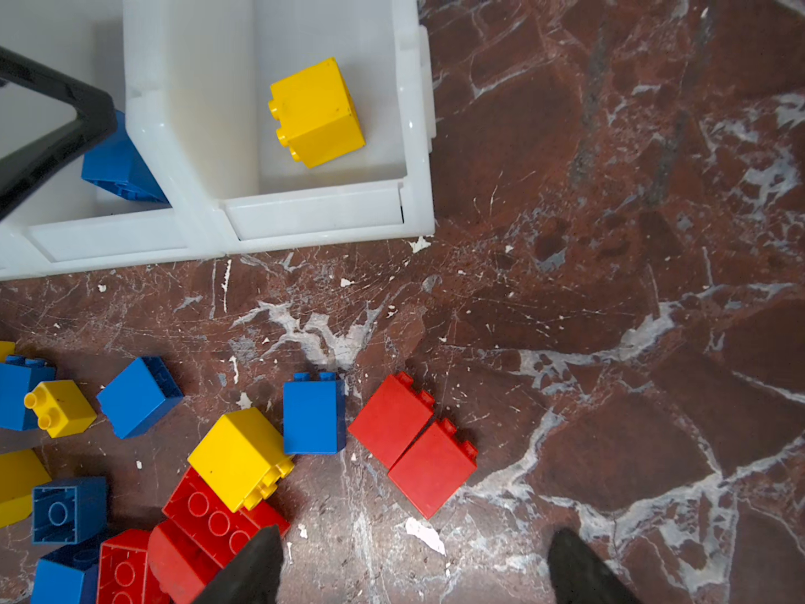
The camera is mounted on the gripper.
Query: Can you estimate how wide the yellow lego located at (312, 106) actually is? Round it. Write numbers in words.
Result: Four centimetres.
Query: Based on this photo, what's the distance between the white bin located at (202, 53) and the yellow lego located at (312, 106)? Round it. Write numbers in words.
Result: Six centimetres.
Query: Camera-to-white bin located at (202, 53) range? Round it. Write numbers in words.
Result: Eighteen centimetres.
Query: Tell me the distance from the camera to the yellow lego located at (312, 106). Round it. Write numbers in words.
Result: Twenty centimetres.
